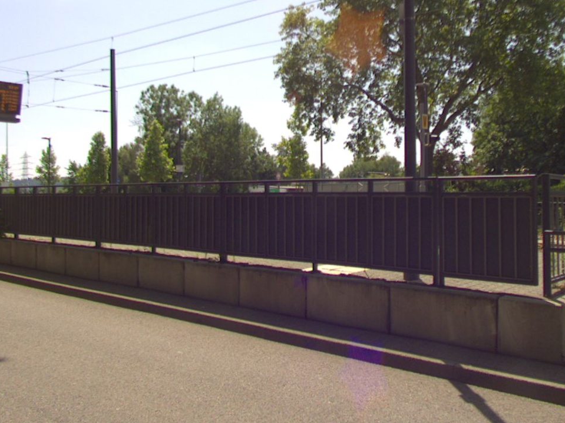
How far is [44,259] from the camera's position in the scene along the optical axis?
9.78 metres

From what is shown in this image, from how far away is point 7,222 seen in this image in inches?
438

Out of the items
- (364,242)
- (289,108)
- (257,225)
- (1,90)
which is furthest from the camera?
(289,108)

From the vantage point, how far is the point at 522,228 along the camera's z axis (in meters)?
4.68

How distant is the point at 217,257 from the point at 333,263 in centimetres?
214

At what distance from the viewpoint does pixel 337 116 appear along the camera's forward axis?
1411 inches

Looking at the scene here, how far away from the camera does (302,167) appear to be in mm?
43256

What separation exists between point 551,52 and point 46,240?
94.5ft

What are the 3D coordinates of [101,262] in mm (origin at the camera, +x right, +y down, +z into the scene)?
(-2628, 717, 8632)

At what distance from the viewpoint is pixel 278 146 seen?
146 feet

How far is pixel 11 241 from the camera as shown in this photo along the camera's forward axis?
10.9 metres

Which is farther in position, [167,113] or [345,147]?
[167,113]

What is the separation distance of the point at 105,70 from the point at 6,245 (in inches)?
860

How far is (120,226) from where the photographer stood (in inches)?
336

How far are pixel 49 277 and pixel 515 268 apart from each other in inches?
286

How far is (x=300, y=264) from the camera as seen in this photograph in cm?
649

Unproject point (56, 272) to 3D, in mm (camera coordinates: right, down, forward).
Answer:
(-3604, 939, 9528)

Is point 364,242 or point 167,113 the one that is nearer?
point 364,242

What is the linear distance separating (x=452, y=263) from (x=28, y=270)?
772cm

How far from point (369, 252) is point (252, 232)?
1.62 m

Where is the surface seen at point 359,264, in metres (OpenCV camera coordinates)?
(0.75, 0.50, 5.74)

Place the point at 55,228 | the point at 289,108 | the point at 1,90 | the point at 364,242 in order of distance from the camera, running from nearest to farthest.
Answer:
the point at 364,242, the point at 55,228, the point at 1,90, the point at 289,108

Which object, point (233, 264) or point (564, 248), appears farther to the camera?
point (233, 264)
